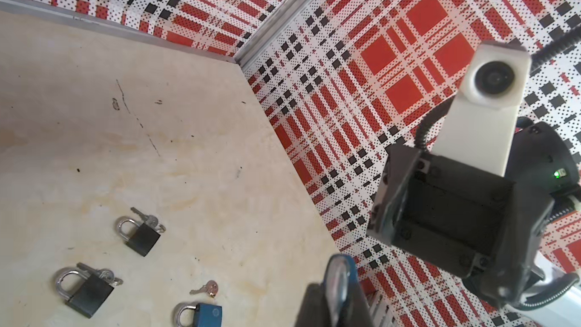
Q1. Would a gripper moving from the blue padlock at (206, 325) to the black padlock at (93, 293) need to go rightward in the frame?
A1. No

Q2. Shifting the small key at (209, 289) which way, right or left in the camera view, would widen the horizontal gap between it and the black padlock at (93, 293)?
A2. Right

